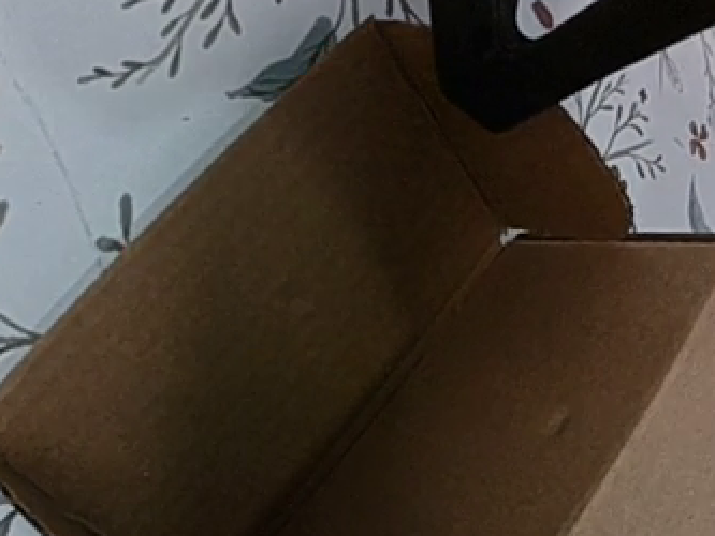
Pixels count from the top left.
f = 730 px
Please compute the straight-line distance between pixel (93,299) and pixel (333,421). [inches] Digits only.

2.0

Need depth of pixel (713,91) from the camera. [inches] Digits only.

8.6

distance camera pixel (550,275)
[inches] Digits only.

5.6

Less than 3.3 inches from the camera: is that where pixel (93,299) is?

No

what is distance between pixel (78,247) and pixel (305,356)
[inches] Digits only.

1.8

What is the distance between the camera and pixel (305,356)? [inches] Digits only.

5.3

